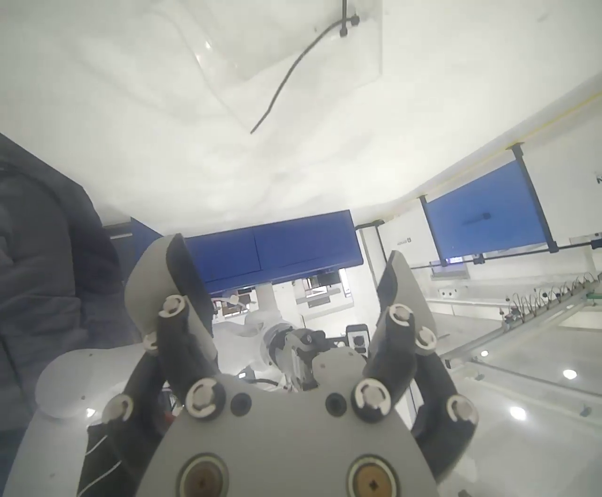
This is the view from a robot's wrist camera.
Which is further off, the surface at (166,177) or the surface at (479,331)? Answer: the surface at (479,331)
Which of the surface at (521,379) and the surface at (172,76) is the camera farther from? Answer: the surface at (521,379)
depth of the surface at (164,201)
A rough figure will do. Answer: around 32 cm
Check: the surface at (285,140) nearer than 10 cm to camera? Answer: nope
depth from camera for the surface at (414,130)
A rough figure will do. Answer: around 29 cm
